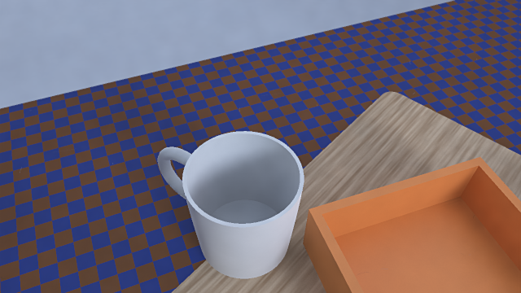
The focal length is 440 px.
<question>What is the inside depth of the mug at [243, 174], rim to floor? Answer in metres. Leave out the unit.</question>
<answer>0.079</answer>
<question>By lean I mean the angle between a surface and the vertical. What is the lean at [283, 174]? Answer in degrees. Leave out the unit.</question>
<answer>3</answer>
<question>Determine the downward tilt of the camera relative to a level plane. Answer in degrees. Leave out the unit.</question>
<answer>48</answer>
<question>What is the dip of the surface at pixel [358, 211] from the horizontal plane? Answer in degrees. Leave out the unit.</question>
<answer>90</answer>
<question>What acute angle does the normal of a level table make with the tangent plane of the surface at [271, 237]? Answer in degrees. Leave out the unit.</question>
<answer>3</answer>
